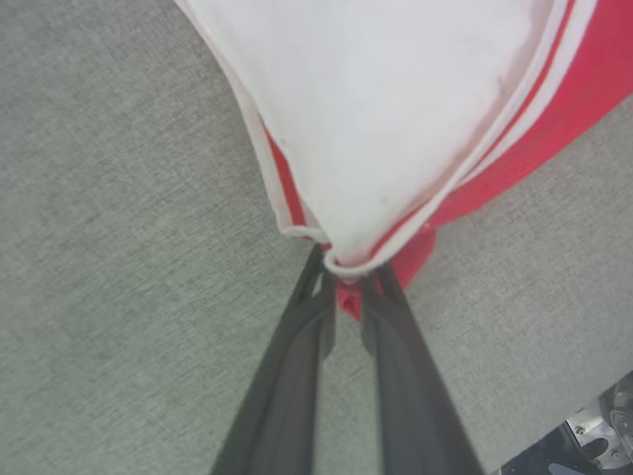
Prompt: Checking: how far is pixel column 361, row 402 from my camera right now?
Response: ~0.145 meters

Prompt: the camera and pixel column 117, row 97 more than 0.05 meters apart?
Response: yes

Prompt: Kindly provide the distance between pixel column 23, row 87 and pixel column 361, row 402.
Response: ~0.166 meters

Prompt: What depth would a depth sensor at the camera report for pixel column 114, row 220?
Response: ~0.131 meters

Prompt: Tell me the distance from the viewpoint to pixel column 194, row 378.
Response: ~0.141 meters

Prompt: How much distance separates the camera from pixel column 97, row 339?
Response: ~0.138 meters

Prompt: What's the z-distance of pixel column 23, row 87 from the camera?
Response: ~0.125 meters

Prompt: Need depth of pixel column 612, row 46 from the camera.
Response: ~0.117 meters

